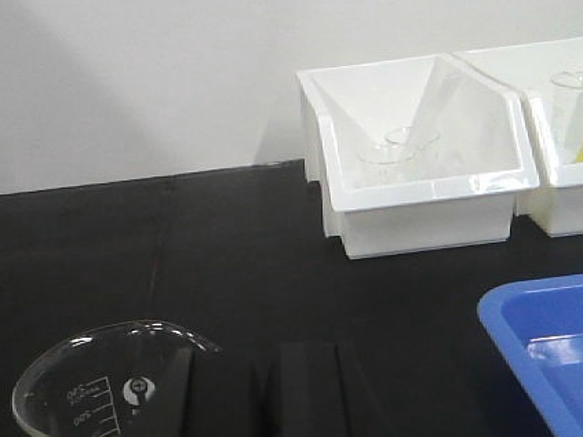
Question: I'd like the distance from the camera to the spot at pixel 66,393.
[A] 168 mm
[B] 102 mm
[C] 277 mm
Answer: C

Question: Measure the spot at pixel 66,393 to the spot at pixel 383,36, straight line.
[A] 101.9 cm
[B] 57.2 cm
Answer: B

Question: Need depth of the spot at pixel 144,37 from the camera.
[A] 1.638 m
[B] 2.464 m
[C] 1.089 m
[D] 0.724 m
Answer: D

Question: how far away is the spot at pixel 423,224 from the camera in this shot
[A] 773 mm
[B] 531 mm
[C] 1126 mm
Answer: B

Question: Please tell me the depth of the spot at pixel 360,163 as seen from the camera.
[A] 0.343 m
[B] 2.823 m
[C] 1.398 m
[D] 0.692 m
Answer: D

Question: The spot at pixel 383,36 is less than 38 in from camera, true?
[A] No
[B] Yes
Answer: B

